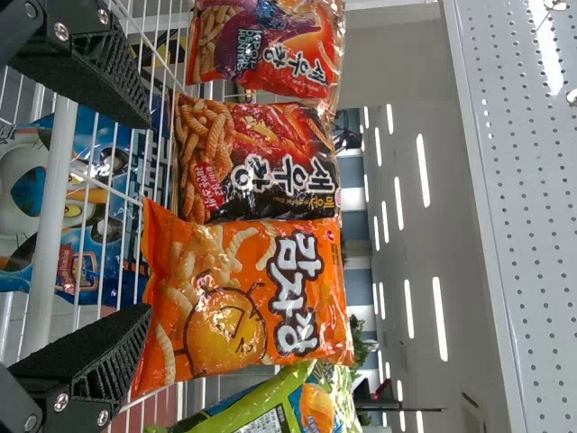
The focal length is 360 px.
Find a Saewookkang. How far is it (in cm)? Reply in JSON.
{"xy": [270, 50], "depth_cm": 43.9}
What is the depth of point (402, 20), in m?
1.70
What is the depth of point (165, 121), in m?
0.41
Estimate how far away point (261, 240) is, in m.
0.35
